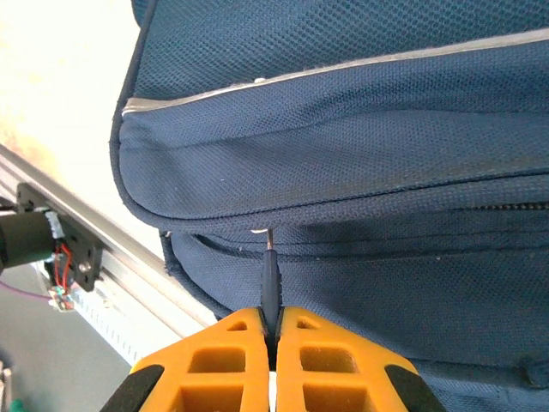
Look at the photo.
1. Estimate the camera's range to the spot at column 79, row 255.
0.397 metres
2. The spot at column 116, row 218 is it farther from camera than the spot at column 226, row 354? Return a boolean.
true
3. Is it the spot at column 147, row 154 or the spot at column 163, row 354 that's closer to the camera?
the spot at column 163, row 354
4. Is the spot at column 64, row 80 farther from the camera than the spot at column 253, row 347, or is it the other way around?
the spot at column 64, row 80
